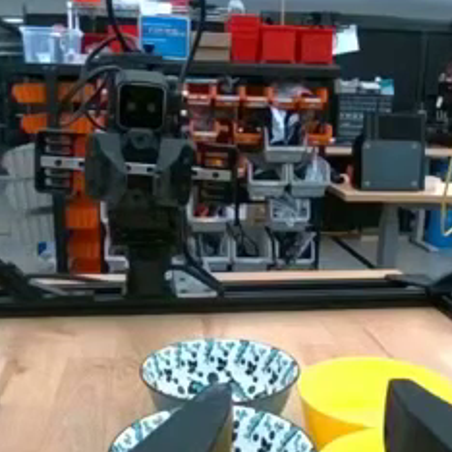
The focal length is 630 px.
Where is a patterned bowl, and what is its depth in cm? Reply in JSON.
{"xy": [194, 364], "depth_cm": 51.8}
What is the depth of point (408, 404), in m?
0.092
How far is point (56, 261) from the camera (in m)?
2.774
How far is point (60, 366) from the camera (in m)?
0.612
